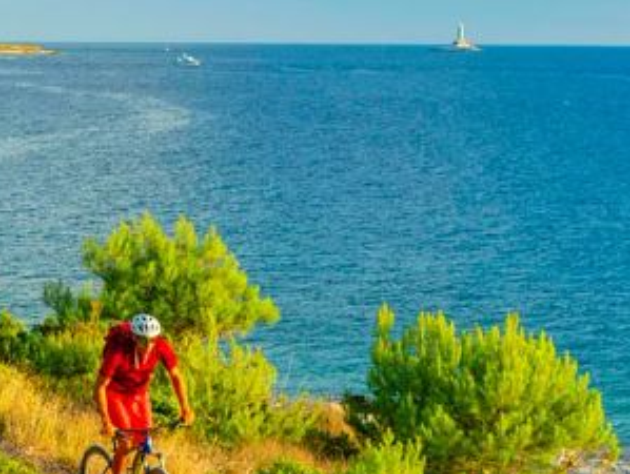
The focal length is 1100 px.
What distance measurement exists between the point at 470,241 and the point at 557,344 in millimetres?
16928

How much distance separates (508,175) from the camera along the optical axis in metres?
72.9

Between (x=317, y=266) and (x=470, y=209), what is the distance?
17.4 metres

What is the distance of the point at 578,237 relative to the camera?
5207 cm

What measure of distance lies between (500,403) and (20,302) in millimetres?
22165

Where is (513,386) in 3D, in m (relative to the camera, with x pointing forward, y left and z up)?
(16.76, -3.01, -2.28)

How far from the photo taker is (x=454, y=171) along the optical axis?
73824 mm

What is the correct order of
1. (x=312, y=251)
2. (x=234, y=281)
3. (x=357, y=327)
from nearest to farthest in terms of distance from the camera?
(x=234, y=281)
(x=357, y=327)
(x=312, y=251)

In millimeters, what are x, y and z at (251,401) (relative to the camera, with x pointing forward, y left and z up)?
(16711, 966, -2515)

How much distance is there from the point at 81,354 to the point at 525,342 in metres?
7.03

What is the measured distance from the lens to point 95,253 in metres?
20.6

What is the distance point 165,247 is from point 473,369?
20.4ft

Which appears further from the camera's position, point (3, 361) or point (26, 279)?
point (26, 279)

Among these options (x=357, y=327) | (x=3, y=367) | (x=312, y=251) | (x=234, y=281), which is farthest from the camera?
(x=312, y=251)

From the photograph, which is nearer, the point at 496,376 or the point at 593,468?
the point at 496,376

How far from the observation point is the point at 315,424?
63.5 feet

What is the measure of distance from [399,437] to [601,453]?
8.70 metres

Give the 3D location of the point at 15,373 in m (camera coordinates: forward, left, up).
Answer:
(15.50, 4.27, -1.95)

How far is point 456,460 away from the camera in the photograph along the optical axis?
16.7 m

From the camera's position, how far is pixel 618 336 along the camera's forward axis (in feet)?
116

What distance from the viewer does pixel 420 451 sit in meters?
15.7

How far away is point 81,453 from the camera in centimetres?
1268

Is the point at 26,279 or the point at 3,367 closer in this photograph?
the point at 3,367
